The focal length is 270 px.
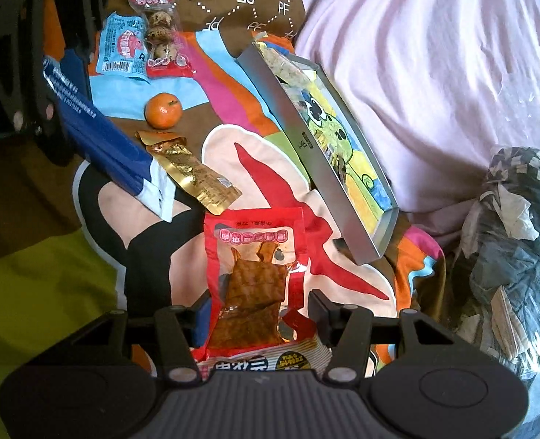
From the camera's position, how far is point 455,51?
0.415m

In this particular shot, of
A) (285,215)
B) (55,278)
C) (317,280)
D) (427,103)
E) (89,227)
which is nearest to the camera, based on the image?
(55,278)

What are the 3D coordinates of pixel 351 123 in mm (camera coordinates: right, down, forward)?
(168, -199, 522)

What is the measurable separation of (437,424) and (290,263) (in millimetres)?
130

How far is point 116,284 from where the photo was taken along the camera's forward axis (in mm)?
134

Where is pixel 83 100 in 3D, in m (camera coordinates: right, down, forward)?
(-0.111, -0.073, 0.124)

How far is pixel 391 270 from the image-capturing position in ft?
1.218

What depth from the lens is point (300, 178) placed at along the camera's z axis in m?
0.338

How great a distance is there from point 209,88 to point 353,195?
0.929ft

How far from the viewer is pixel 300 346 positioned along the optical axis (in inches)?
4.49

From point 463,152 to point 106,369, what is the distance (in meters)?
0.696

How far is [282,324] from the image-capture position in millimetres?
125

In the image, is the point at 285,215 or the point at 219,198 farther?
the point at 219,198

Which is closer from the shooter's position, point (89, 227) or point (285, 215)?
point (89, 227)

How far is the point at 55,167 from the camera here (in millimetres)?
122

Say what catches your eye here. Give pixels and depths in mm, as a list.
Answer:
- grey tray [315,152]: 328 mm
- red snack pouch [257,265]: 155 mm

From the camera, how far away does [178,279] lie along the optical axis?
184mm

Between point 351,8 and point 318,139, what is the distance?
14.36 inches
